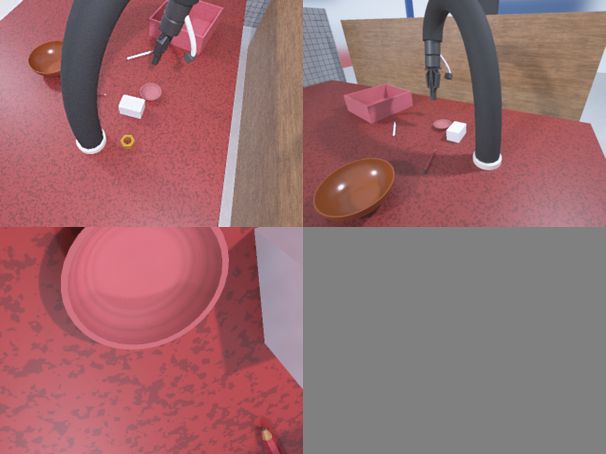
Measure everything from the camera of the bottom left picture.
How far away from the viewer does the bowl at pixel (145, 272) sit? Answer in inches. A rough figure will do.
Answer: 8
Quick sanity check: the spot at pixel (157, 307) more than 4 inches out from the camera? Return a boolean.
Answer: True
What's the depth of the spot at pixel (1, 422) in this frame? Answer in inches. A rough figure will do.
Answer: 10
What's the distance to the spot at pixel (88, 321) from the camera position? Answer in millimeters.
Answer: 201
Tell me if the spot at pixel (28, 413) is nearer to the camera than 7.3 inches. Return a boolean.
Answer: False
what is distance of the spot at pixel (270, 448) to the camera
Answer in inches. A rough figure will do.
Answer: 12
